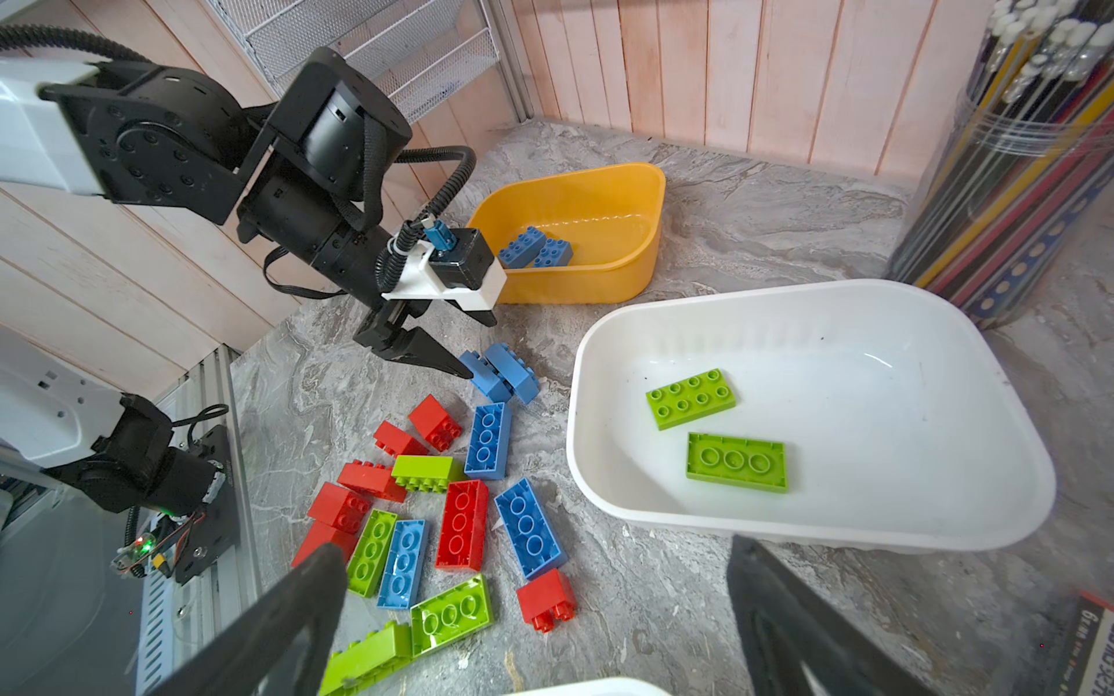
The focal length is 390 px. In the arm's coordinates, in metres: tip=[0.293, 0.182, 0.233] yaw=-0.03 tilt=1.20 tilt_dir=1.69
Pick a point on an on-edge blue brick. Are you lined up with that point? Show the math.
On-edge blue brick: at (412, 532)
Where the gripper would land, going straight down: (644, 646)
Error right in the picture: about -0.186 m
Error up in the picture: about 0.081 m
Picture right, in the arm's axes = (cos(yaw), sin(yaw)) = (cos(-0.03), sin(-0.03)) = (1.000, -0.030)
Picture up, in the arm's axes = (-sin(yaw), cos(yaw)) = (0.030, 1.000)
Move = error right * picture right + error up * picture up = -0.186 * (1.000, -0.030) + 0.081 * (0.030, 1.000) = (-0.184, 0.087) m
Goal = tip + move = (0.293, 0.182) + (-0.184, 0.087) = (0.109, 0.269) m
Length of the move = sqrt((-0.184)^2 + 0.087^2) = 0.204 m
Lined up (within 0.02 m)? 0.204 >= 0.02, so no
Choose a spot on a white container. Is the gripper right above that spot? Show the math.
White container: at (864, 373)
Where the gripper would land, going straight down: (644, 646)
Error right in the picture: about 0.194 m
Error up in the picture: about 0.148 m
Picture right, in the arm's axes = (cos(yaw), sin(yaw)) = (cos(-0.03), sin(-0.03)) = (1.000, -0.030)
Picture up, in the arm's axes = (-sin(yaw), cos(yaw)) = (0.030, 1.000)
Move = error right * picture right + error up * picture up = 0.194 * (1.000, -0.030) + 0.148 * (0.030, 1.000) = (0.198, 0.142) m
Goal = tip + move = (0.293, 0.182) + (0.198, 0.142) = (0.491, 0.324) m
Length of the move = sqrt(0.198^2 + 0.142^2) = 0.244 m
Lined up (within 0.02 m)? 0.244 >= 0.02, so no
